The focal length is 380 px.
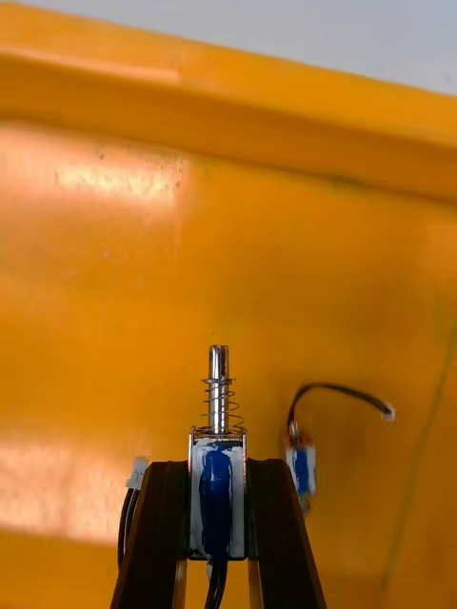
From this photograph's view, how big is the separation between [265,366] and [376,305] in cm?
6.6

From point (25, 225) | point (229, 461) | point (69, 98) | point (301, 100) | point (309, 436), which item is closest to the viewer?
point (229, 461)

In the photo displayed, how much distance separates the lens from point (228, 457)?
9.4 cm

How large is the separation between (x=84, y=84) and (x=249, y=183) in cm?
8.6

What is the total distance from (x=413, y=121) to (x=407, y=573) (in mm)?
243

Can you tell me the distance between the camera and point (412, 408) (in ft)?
0.66

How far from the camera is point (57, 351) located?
19.1cm

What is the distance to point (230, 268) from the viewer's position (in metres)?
0.19

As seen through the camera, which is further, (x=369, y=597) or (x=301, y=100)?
(x=369, y=597)

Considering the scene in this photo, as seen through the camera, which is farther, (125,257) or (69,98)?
(125,257)

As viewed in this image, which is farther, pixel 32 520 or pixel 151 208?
pixel 32 520

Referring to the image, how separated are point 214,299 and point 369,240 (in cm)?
8.4

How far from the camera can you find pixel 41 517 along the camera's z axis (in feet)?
0.67

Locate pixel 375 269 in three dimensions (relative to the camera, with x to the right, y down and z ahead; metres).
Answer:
(0.080, -0.013, 0.190)

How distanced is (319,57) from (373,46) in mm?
27

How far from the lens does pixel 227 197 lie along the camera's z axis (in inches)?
7.21

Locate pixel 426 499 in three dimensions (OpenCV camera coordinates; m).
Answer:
(0.116, 0.114, 0.207)

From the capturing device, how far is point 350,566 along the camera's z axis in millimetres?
216

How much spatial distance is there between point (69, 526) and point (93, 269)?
14.5 centimetres

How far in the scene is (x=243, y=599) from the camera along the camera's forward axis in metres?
0.22

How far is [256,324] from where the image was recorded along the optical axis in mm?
193

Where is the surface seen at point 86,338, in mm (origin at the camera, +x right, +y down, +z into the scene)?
(-68, 22, 191)

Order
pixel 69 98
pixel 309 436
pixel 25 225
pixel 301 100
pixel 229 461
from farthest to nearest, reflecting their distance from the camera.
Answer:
1. pixel 309 436
2. pixel 25 225
3. pixel 69 98
4. pixel 301 100
5. pixel 229 461
